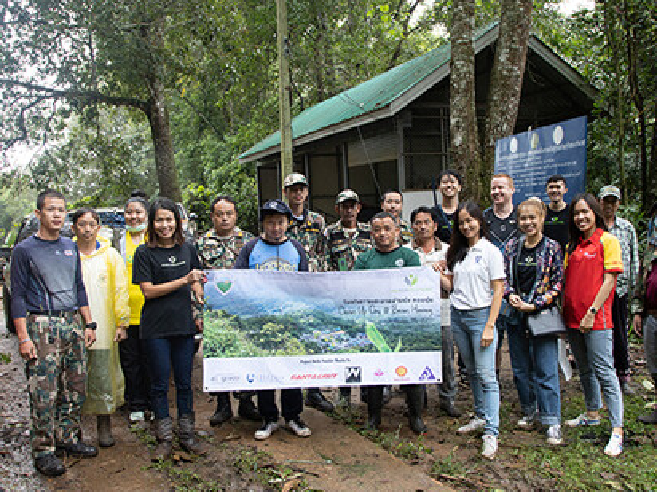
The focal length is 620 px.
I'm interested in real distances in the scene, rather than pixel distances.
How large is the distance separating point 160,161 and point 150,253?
17086 mm

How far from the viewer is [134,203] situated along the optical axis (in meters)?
5.83

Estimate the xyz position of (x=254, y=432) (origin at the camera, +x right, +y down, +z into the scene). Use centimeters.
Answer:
(-61, 154, 519)

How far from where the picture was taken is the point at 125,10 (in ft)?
53.4

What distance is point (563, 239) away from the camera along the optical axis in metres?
5.94

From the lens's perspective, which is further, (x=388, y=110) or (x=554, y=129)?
(x=388, y=110)

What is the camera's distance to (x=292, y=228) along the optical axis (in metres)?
5.97

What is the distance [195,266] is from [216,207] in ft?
2.49

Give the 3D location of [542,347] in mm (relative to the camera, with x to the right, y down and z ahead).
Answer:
(1668, 793, 4859)

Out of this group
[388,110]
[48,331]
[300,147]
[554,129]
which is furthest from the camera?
[300,147]

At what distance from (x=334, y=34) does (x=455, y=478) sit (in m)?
20.9

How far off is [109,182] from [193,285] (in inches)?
758

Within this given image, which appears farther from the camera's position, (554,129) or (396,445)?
(554,129)

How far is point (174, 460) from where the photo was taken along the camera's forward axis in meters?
4.61

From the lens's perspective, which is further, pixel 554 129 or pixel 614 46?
pixel 614 46

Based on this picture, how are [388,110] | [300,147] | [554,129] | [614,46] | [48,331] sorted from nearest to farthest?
[48,331] → [554,129] → [614,46] → [388,110] → [300,147]

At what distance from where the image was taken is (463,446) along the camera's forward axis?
4853 mm

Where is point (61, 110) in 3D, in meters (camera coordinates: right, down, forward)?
(-8.65, -4.39, 20.22)

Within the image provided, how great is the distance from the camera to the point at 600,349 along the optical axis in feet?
15.6

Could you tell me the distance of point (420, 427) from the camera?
16.7 feet

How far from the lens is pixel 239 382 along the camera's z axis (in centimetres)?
477

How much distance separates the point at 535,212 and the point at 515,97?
147 inches

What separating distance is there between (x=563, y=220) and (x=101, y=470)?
452 cm
